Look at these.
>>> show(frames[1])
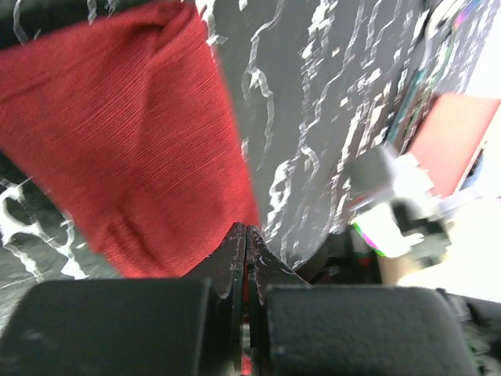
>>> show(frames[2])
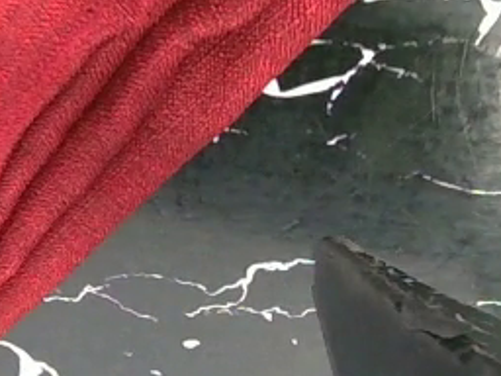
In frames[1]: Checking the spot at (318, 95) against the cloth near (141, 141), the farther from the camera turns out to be the spot at (318, 95).
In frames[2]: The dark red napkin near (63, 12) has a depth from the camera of 14.9 cm.
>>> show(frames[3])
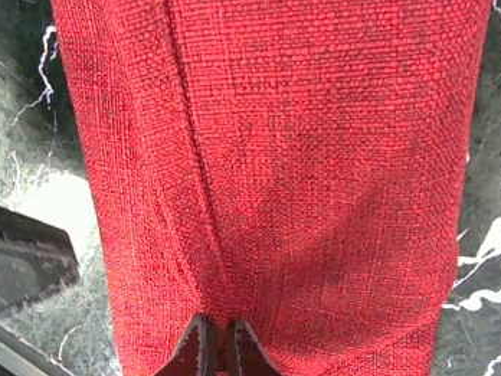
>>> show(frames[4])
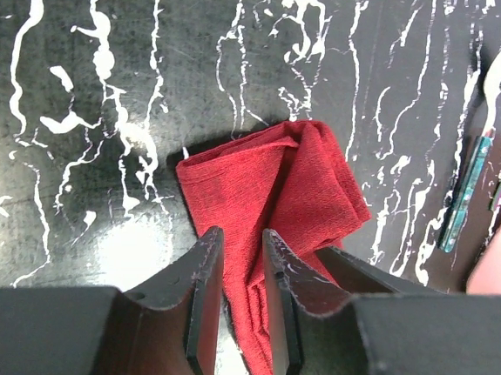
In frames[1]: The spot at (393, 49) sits 30.4 cm from the camera.
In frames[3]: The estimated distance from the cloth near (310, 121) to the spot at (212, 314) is 5.4 cm.
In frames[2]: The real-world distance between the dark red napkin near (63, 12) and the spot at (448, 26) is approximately 7.7 cm.
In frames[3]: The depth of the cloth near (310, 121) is 11.7 cm.
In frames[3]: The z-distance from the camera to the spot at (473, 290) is 14.6 cm.
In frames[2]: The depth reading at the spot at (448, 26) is 16.0 cm.
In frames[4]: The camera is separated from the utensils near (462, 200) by 32.3 cm.
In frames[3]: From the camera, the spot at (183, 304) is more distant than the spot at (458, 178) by 2.4 cm.
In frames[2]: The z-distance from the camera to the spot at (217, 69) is 15.6 cm.
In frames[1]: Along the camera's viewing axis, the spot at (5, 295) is 12.4 cm out.
